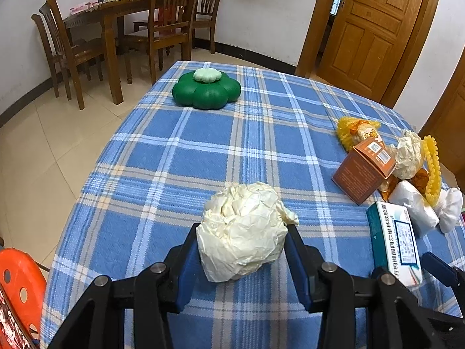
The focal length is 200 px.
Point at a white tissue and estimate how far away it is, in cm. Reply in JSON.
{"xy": [242, 230], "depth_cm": 10.1}
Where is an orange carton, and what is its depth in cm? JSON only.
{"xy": [367, 164], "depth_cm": 16.3}
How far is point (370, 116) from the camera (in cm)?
33.8
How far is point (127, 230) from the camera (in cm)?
13.6
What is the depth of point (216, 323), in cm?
10.7
